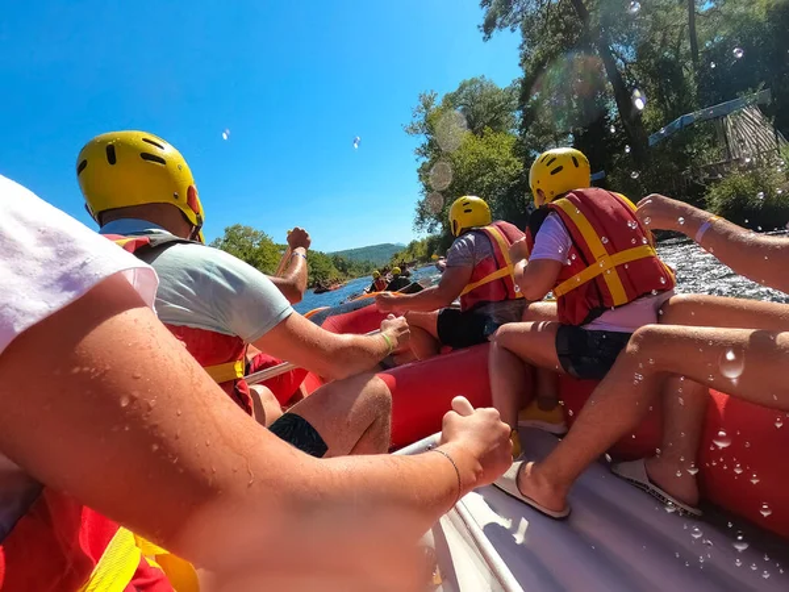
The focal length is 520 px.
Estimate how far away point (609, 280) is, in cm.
130.2
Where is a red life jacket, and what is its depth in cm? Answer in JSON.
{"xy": [201, 340], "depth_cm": 100.3}
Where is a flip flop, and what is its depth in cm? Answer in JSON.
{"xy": [647, 486], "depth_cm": 108.2}
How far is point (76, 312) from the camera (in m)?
0.413
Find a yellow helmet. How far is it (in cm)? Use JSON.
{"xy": [136, 175], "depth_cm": 108.8}
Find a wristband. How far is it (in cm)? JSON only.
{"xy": [456, 472], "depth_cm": 58.0}
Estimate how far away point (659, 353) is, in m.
0.992
